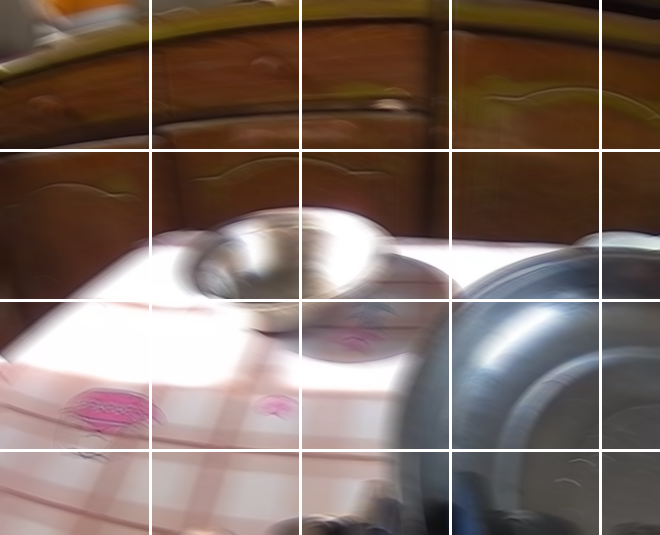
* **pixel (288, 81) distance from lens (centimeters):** 70.3
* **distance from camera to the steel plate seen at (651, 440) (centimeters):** 16.8
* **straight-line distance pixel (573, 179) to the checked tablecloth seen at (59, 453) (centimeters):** 66.6
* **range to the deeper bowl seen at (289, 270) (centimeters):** 49.9
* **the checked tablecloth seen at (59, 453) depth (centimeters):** 33.3
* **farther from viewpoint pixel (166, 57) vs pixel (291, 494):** pixel (166, 57)
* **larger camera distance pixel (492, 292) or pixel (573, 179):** pixel (573, 179)
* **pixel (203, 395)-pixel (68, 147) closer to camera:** pixel (203, 395)
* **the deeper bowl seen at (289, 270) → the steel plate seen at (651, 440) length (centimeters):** 37.0
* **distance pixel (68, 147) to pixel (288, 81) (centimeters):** 36.4
